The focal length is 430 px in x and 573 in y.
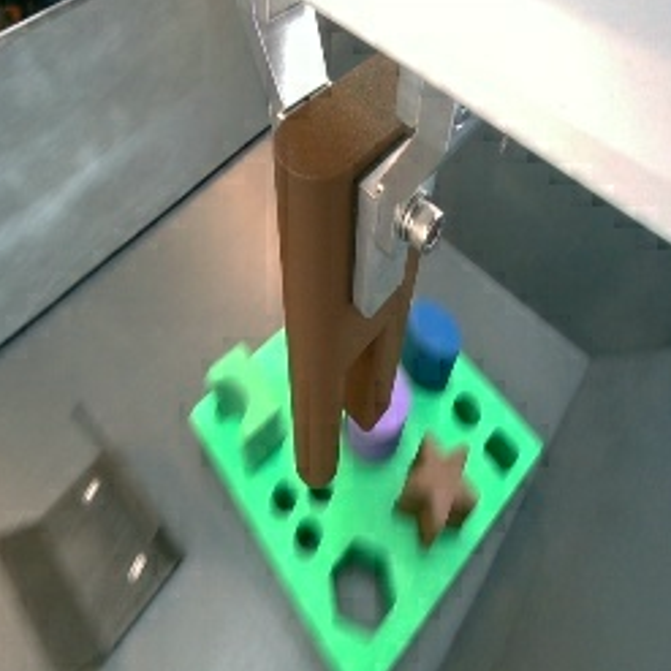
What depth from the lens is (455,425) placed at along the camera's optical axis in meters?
0.392

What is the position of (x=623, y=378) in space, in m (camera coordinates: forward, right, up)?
(0.435, 0.293, -0.033)

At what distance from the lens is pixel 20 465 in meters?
0.410

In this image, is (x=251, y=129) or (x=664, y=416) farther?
(x=251, y=129)

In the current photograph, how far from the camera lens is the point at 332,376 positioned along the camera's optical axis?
169 millimetres

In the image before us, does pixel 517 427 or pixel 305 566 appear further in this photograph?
pixel 517 427

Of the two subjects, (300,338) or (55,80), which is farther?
(55,80)

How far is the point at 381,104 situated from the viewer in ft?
0.410

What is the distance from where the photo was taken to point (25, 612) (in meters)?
0.324

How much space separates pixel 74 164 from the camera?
498mm

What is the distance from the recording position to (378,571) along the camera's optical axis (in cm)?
37.1

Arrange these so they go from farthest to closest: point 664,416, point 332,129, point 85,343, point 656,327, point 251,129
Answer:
1. point 251,129
2. point 85,343
3. point 656,327
4. point 664,416
5. point 332,129

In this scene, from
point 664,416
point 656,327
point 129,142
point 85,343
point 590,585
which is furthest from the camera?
point 129,142

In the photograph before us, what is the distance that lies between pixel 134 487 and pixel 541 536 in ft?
1.153

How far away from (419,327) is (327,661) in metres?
0.226

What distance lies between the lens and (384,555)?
0.344 m

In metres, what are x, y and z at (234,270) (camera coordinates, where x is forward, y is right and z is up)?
(0.524, -0.125, 0.061)

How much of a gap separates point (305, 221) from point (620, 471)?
0.375 meters

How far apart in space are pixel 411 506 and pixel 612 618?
0.146 metres

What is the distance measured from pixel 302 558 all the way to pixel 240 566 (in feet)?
0.252

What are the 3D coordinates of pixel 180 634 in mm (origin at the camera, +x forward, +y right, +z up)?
(355, -132, -192)

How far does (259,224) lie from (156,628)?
0.365m

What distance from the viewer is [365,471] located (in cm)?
36.9
